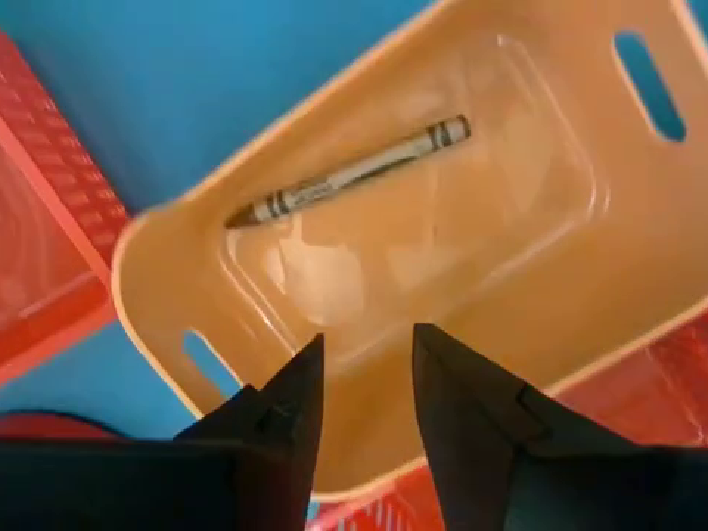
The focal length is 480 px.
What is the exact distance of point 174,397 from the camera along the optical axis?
202 mm

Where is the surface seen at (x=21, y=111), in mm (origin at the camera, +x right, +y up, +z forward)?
(-92, 43, 125)

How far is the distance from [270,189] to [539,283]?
0.334 ft

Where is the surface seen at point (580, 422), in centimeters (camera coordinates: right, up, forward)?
(3.1, -2.2, 6.7)

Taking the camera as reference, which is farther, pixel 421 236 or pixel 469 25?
pixel 421 236

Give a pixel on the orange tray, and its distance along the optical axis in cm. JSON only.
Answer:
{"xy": [668, 207], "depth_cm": 13.9}

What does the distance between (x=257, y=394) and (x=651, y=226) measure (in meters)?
0.133

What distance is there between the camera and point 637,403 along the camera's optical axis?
19.5 cm

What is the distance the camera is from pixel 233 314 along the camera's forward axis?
0.563 ft

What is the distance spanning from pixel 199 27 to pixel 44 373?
15.8 cm

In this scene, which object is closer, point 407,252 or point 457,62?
point 457,62

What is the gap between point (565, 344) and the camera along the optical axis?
0.144 meters

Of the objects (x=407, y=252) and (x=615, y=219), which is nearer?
(x=615, y=219)

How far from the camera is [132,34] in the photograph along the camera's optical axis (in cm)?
16.2

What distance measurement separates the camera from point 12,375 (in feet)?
0.434

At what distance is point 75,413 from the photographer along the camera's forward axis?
8.03 inches

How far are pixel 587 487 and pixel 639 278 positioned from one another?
11.1cm

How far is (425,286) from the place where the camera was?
18.7 centimetres
